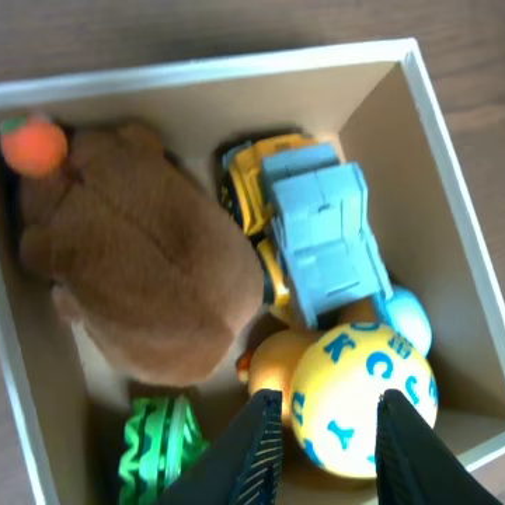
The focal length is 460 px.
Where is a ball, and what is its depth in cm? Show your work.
Position in the image: (364, 362)
Edge pixels: (302, 447), (412, 349)
Apparent size = √((412 - 302)² + (447 - 349)²) = 147 px
Real size ≈ 5.7 cm
Distance = focal length × real size / apparent size = 460 × 5.7 / 147 = 17.8 cm
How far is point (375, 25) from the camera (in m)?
0.326
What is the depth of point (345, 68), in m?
0.201
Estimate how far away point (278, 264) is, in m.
0.217
